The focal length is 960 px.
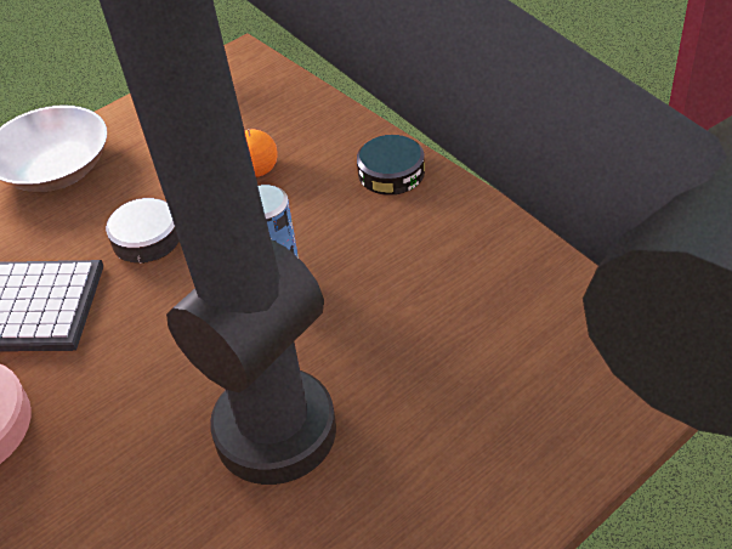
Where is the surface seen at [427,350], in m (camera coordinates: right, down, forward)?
(0.066, 0.081, 1.029)

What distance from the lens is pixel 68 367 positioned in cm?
105.1

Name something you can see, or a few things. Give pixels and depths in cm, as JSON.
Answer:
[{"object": "can", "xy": [142, 231], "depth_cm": 114.1}, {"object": "bowl", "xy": [46, 148], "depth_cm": 131.3}]

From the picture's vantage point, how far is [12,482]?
95.3 cm

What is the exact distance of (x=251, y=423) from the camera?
899 millimetres

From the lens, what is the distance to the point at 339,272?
111.9 centimetres

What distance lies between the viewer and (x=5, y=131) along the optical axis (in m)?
1.288

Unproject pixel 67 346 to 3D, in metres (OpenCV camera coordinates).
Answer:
(-0.327, 0.079, 1.060)

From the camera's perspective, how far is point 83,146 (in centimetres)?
130.6

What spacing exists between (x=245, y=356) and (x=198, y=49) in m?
0.266

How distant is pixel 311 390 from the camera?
0.960 meters

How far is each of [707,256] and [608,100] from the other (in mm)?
88

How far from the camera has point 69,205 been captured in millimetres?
1237
